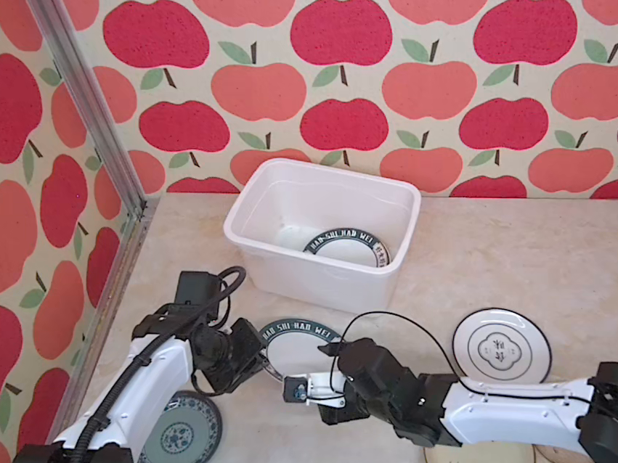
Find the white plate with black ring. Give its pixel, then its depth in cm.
(492, 345), 99.3 cm
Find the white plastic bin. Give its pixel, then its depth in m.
(275, 207), 1.087 m
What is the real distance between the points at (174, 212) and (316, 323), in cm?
47.1
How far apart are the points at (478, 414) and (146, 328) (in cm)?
39.2
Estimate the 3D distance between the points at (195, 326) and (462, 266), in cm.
65.1
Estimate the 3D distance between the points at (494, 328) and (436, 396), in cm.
40.8
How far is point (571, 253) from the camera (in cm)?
114.3
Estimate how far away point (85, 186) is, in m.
1.075
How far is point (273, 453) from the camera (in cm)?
87.6
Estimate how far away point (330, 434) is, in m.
0.898
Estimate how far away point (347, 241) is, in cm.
112.4
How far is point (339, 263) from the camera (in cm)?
90.4
